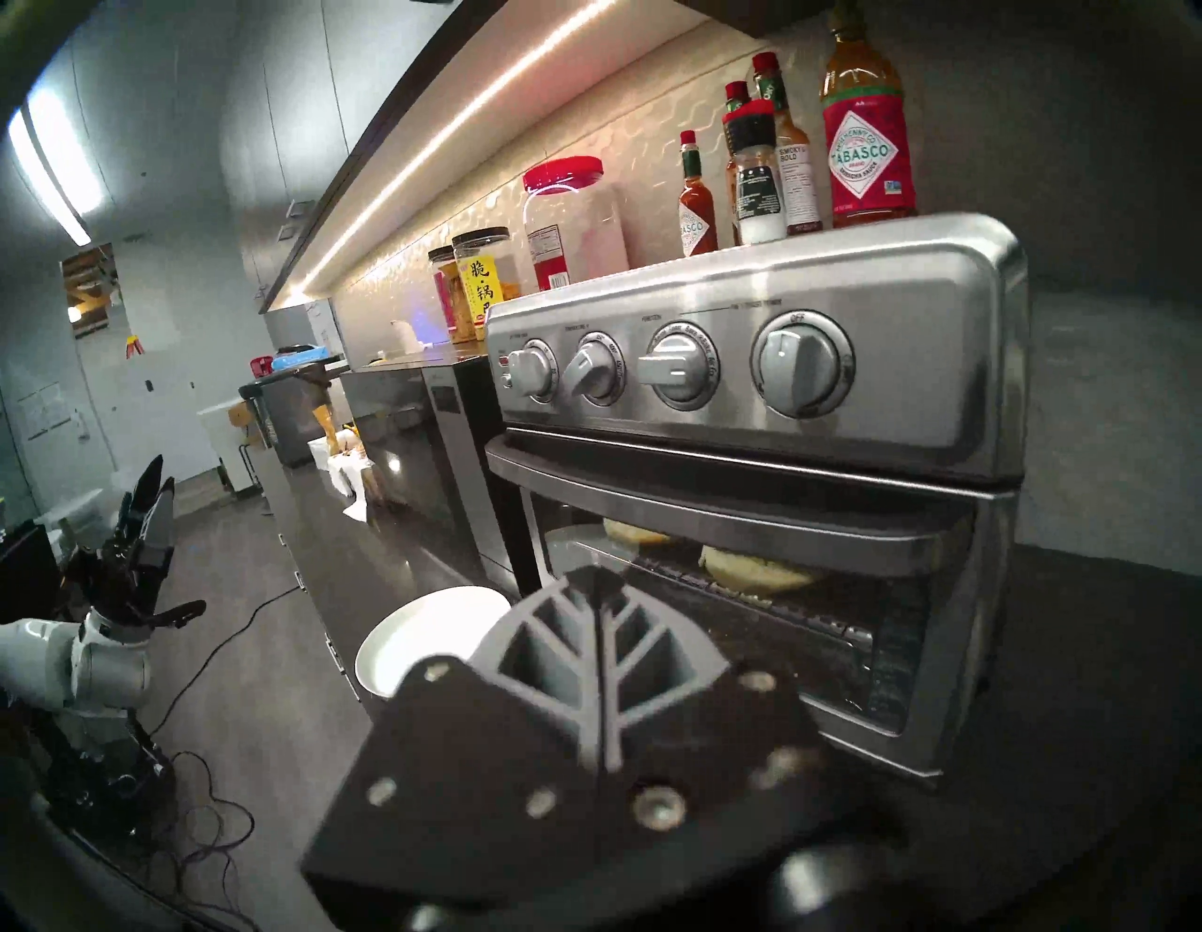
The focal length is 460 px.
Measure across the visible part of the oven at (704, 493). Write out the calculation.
Real size ≈ 28.7 cm
Edge pixels: (521, 491), (1016, 498)
Size in the image = √((1016 − 521)² + (498 − 491)²) = 495 px
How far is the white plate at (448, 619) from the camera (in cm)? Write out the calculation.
Real size ≈ 18.8 cm
Edge pixels: (355, 671), (505, 597)
Size in the image = √((505 − 355)² + (671 − 597)²) = 167 px
Depth = focal length × real size ÷ size in the image = 460 × 18.8 ÷ 167 = 51.8 cm
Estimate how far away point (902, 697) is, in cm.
23.2
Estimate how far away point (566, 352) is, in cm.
32.5
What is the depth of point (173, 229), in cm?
382.1
